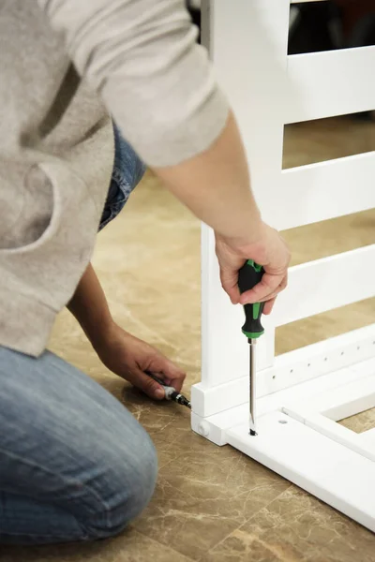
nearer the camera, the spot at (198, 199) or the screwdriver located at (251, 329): the spot at (198, 199)
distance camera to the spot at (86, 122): 1.3 meters
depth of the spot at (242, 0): 1.5 meters
